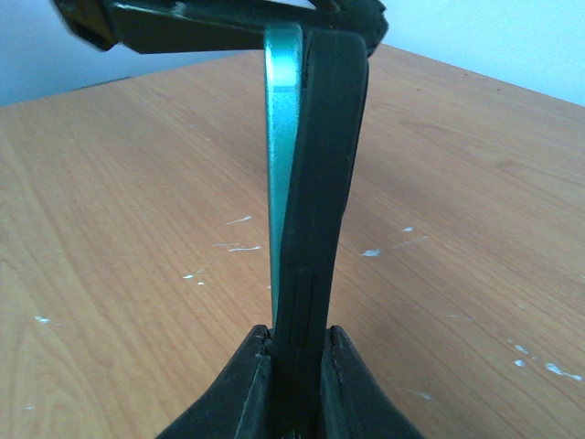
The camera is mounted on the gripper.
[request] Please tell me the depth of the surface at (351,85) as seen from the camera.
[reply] Around 6.1 cm.
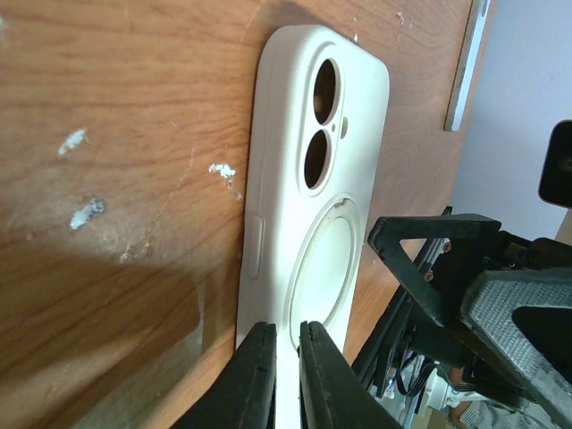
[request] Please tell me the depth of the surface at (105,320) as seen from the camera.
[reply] Around 6.4 cm.
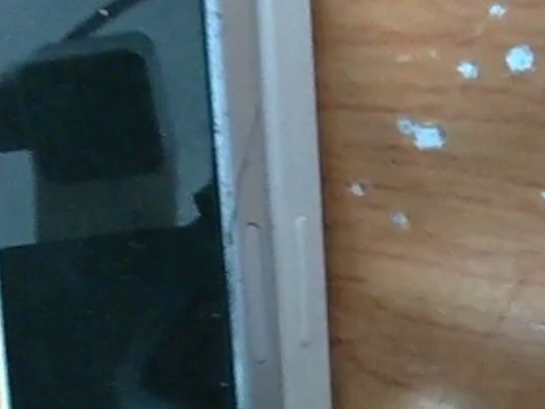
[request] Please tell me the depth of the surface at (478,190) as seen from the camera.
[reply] Around 9.7 cm.
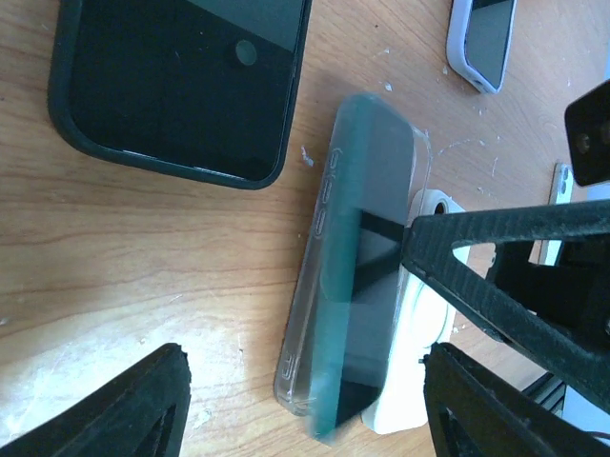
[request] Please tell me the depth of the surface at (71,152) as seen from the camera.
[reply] Around 10.3 cm.
